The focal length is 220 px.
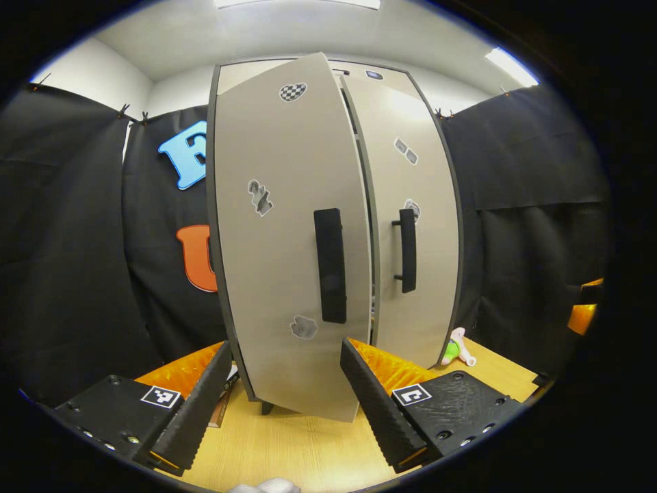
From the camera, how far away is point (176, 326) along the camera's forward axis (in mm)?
722

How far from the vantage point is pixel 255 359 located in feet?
1.125

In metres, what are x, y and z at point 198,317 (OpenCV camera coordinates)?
(-0.528, 0.340, 0.749)

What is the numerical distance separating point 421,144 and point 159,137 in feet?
3.311

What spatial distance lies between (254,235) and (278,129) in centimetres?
17.7

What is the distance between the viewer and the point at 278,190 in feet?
0.887

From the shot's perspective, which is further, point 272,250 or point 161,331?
point 161,331

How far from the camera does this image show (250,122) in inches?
10.80

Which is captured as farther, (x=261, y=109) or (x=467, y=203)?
(x=467, y=203)

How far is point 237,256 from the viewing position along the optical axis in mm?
316

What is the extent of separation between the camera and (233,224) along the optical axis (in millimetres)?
310

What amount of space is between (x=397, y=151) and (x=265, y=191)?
202 millimetres

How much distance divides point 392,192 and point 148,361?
3.765ft

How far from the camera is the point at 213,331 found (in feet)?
2.518

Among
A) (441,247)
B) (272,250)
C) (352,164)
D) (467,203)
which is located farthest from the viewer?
(467,203)

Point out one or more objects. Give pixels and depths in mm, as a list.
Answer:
- small soft toy (456, 348): 588 mm

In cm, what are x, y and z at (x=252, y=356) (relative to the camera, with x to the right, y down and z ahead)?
(-13.3, 23.6, 34.4)

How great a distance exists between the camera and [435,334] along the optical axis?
407 mm
